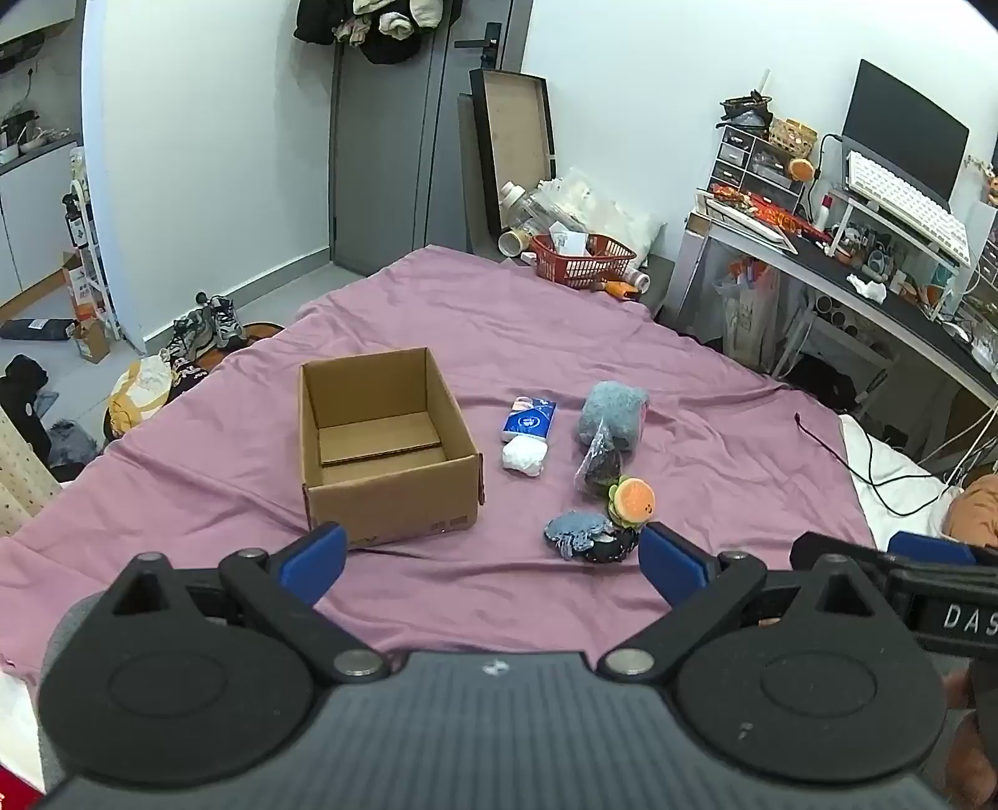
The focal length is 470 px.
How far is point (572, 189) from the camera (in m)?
1.106
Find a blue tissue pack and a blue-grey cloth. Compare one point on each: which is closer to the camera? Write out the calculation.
Blue tissue pack: pixel (531, 414), depth ≈ 53.9 cm
Blue-grey cloth: pixel (615, 403), depth ≈ 48.7 cm
Comparison: 48.7 < 53.9
Answer: blue-grey cloth
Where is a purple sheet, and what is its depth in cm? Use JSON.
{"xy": [203, 482], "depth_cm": 42.9}
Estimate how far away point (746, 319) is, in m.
0.973
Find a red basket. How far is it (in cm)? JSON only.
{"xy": [573, 271], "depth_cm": 87.1}
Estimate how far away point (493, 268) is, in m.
0.864
